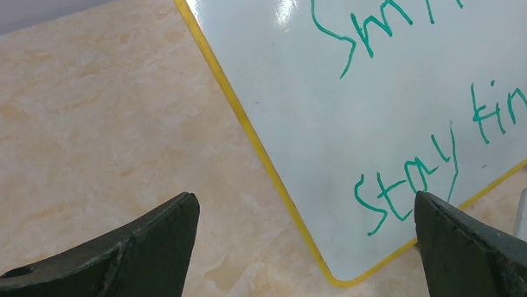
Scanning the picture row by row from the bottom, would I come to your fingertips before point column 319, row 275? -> No.
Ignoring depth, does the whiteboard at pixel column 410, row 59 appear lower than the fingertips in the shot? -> No.
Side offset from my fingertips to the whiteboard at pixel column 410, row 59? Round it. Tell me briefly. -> Something like 3 in right.
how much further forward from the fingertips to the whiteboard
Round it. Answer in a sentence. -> It's 6 in.
